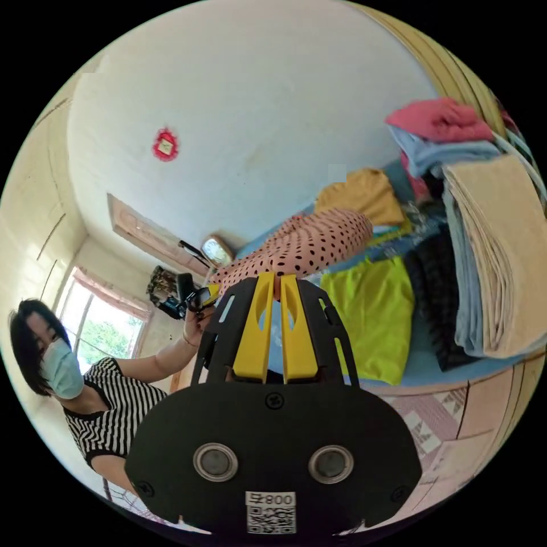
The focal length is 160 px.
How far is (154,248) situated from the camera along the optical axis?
2302mm

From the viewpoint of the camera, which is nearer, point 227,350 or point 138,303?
point 227,350

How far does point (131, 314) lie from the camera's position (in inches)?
101.87

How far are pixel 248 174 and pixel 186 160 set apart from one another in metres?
0.491

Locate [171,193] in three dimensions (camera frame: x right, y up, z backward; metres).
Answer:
(-0.929, 0.779, -1.153)

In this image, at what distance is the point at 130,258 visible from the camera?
2649 millimetres

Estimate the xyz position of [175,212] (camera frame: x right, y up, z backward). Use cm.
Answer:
(-100.7, 68.1, -137.5)

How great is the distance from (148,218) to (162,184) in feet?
2.276

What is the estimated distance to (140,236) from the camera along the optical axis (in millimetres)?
2030

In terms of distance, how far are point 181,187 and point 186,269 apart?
1.902 meters

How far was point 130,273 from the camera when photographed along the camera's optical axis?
2.757 meters

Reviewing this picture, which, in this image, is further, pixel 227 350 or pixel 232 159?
pixel 232 159

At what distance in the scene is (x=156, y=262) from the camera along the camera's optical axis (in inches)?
100.12

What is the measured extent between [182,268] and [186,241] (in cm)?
109.3

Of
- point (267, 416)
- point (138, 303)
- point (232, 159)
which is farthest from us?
point (138, 303)

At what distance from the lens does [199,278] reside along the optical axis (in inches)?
114.83

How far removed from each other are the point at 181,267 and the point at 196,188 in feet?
6.466

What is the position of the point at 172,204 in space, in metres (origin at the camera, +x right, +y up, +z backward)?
(-0.975, 0.727, -1.271)

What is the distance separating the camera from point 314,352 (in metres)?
0.067

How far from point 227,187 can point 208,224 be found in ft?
1.677

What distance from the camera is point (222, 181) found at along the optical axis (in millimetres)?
1020

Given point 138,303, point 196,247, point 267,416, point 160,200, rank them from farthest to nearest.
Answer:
point 138,303 → point 196,247 → point 160,200 → point 267,416
